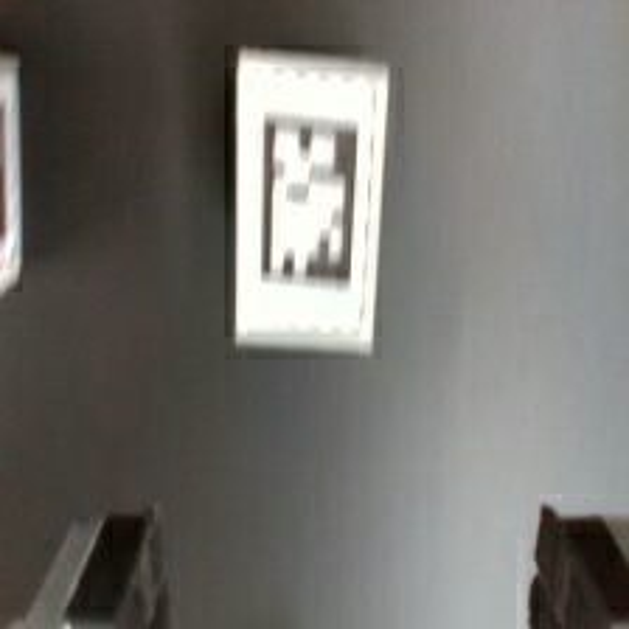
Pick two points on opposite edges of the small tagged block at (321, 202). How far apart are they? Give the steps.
Physical size ~ 3.1 cm
Edges: (237, 202), (380, 202)
Size in the image = 380 - 237 = 143 px
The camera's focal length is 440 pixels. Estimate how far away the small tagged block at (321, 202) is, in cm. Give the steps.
Distance = focal length * physical size / size in the image = 440 * 3.1 / 143 = 9.5 cm
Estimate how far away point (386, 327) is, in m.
0.133
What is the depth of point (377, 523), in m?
0.143
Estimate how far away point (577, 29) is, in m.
0.121
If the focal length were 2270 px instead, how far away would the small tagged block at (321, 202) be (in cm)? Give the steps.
Distance = focal length * physical size / size in the image = 2270 * 3.1 / 143 = 49.2 cm
